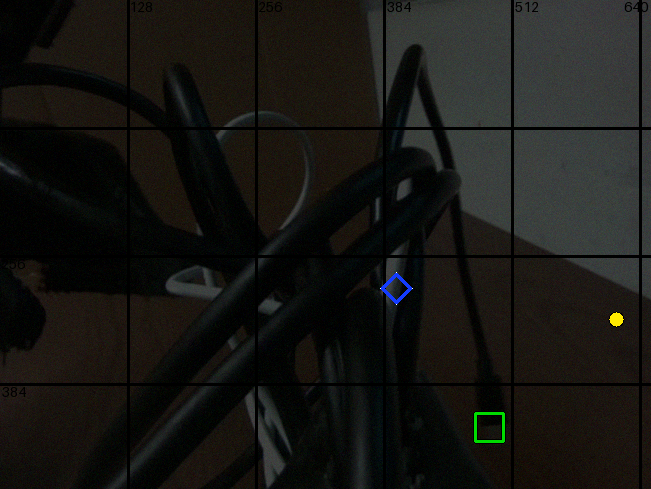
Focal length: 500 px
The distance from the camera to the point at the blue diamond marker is 10.7 centimeters.
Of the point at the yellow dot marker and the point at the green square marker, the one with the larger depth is the point at the yellow dot marker.
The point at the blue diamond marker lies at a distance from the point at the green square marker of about 38.0 centimeters.
